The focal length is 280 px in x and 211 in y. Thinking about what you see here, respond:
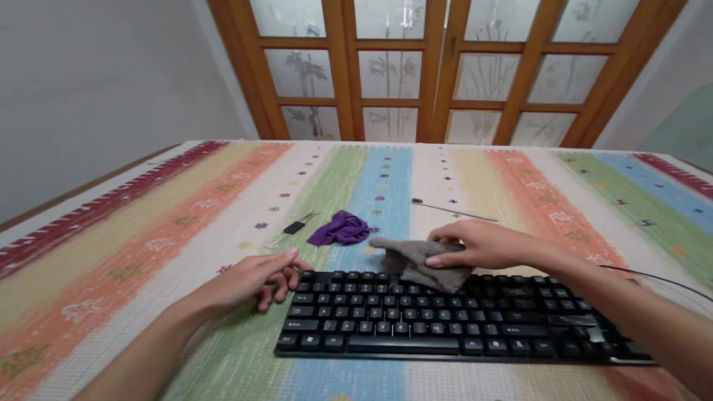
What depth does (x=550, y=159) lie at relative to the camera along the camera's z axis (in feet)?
2.40

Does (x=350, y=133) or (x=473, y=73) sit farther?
(x=350, y=133)

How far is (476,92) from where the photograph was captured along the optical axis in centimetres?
193.3

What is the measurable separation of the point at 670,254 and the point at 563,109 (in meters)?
1.99

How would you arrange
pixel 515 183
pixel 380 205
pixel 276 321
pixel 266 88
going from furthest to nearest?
pixel 266 88, pixel 515 183, pixel 380 205, pixel 276 321

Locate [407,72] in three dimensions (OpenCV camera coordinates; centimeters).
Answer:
(34.4, -109.6, 192.2)

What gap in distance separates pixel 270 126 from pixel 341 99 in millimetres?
625

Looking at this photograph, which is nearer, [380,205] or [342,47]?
[380,205]

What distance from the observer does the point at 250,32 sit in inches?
73.35

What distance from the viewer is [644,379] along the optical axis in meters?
0.23

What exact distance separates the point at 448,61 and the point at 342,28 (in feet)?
2.21

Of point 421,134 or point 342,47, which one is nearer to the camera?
point 342,47

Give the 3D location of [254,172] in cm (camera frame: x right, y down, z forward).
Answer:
(-23.5, -8.6, 71.9)

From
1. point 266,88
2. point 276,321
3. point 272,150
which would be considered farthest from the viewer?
point 266,88

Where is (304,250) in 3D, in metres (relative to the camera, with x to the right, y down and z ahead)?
(-0.078, 0.104, 0.446)

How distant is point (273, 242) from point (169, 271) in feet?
0.47

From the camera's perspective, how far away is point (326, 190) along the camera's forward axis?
61.3 cm

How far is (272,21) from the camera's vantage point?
1.77 m

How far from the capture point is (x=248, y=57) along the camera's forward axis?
6.591ft

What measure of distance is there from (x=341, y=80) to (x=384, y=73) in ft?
0.96

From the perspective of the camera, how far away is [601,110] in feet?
5.97

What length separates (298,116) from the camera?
227.7cm

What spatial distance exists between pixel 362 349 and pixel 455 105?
222.0 centimetres
